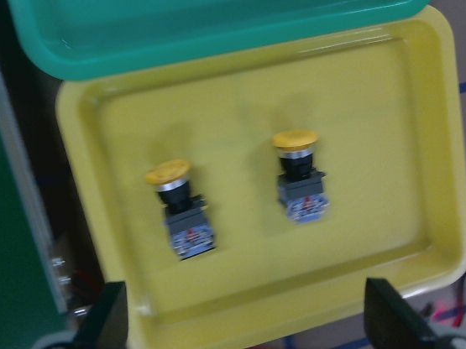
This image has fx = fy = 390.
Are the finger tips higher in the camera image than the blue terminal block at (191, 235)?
no
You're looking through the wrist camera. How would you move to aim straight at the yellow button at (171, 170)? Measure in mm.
46 to the left; 28 up
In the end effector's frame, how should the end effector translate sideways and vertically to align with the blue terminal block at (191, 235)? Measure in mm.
31 to the left; 26 down
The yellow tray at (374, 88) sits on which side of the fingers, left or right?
right
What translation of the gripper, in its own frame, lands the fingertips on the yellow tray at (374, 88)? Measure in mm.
129 to the right; 94 up; 193 forward
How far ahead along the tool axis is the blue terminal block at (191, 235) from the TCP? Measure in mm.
150
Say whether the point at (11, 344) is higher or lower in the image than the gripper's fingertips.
lower
